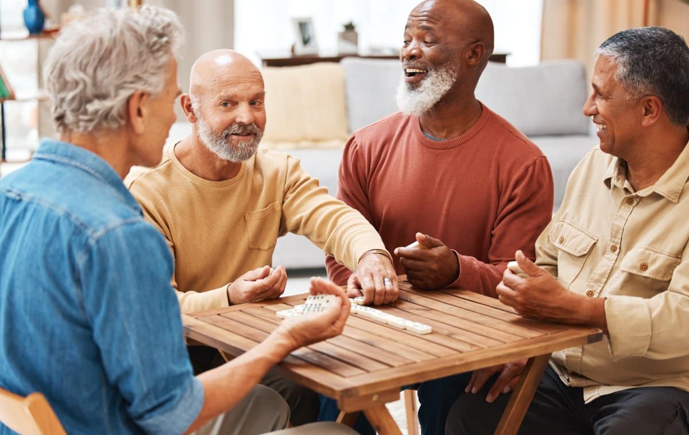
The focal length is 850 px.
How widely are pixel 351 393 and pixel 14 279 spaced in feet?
1.71

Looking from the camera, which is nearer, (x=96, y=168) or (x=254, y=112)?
(x=96, y=168)

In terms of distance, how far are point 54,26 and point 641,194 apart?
454cm

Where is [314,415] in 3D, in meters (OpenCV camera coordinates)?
(-0.07, 0.50, 2.15)

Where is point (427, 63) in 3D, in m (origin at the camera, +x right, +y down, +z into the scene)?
(0.24, -0.44, 2.42)

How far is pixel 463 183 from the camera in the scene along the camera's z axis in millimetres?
2324

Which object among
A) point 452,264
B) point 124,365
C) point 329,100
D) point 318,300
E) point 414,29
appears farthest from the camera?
point 329,100

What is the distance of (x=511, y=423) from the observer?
67.4 inches

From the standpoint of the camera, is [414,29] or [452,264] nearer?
[452,264]

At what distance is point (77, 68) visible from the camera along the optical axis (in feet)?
4.16

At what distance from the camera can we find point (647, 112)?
1910mm

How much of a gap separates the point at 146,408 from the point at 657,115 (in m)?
1.30

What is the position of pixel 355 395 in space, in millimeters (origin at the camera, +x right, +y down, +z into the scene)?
(16, 273, 1312)

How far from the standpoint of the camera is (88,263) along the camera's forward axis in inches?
45.6

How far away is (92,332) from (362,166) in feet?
4.52

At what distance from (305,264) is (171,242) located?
249 cm

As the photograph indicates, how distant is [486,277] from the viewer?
2105 mm

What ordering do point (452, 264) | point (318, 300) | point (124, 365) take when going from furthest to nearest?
1. point (452, 264)
2. point (318, 300)
3. point (124, 365)

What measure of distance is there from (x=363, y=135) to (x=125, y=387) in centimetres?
145

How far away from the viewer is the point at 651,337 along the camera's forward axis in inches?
67.7

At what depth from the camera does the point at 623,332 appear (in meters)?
1.71

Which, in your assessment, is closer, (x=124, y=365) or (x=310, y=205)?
(x=124, y=365)

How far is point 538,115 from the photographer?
5348 millimetres
